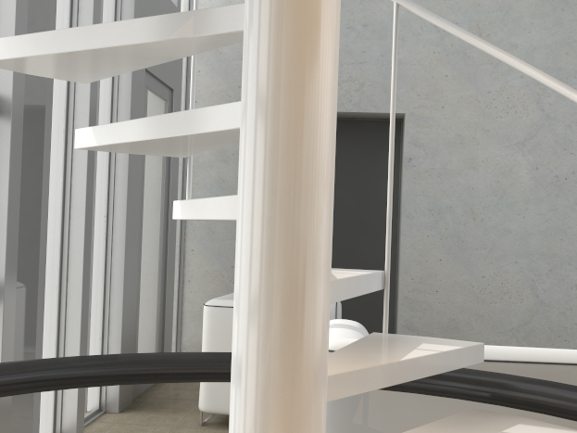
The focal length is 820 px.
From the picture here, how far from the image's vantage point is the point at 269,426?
63.0 inches

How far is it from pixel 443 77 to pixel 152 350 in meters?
3.18

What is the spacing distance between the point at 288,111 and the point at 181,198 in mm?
5306

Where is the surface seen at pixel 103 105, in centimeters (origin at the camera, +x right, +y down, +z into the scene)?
(-107, -64, 472)

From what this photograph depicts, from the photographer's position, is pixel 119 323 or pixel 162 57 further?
pixel 119 323

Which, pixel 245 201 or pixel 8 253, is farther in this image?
pixel 8 253

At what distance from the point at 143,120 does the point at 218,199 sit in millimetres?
289

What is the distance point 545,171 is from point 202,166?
280cm

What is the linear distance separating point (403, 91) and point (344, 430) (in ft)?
13.8

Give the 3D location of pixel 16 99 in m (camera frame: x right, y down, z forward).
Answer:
(-1.08, -0.46, 3.26)

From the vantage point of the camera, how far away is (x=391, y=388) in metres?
2.69

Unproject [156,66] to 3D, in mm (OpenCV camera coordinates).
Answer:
(-874, -997, 5450)

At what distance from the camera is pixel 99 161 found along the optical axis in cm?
469

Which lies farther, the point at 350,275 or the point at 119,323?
the point at 119,323

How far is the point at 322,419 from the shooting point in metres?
1.66

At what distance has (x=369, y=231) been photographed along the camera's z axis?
7082mm

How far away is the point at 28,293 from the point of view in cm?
374

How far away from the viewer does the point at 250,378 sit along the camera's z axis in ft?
5.31

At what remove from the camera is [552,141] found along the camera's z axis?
662 centimetres

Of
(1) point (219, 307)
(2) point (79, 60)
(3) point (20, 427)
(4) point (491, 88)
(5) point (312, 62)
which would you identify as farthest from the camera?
(4) point (491, 88)

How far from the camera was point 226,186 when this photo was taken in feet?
22.5

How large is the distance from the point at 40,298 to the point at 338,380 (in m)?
2.39

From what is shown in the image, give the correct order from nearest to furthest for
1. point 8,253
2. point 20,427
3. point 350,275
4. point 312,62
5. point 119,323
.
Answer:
point 312,62
point 350,275
point 8,253
point 20,427
point 119,323
